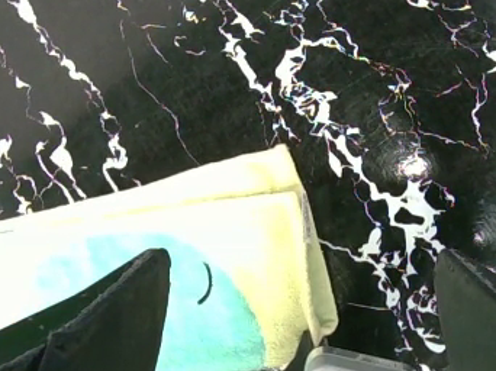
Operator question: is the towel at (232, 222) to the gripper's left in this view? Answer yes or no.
Yes
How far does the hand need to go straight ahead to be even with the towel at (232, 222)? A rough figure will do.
14 centimeters
